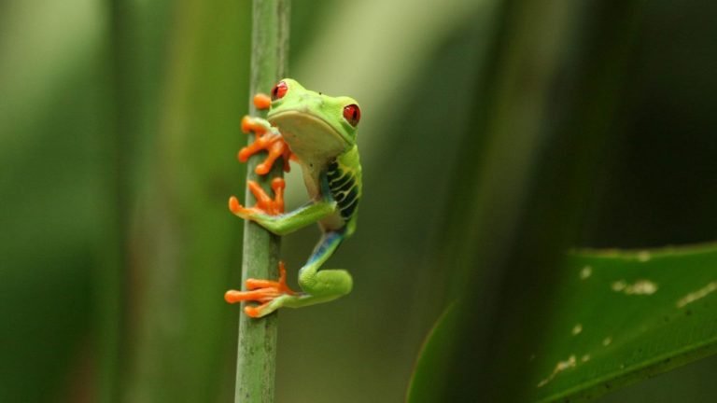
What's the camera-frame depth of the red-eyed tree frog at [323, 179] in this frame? 280 millimetres.
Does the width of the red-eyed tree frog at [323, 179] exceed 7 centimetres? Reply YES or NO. NO.
